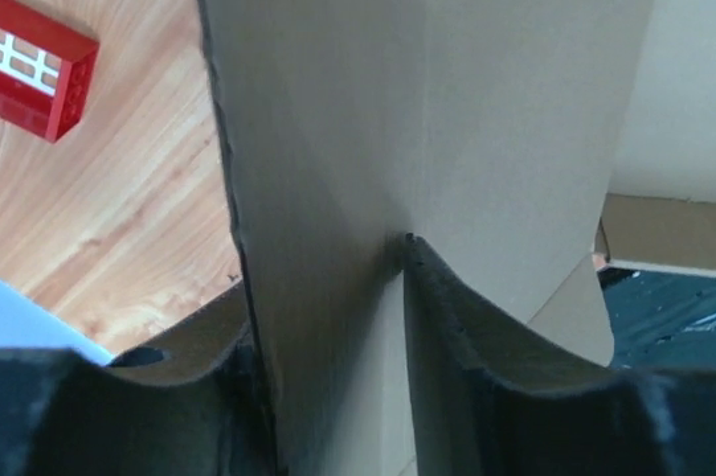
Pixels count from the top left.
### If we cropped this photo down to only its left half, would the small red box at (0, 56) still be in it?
Yes

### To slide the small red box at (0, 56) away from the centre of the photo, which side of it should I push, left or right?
Right

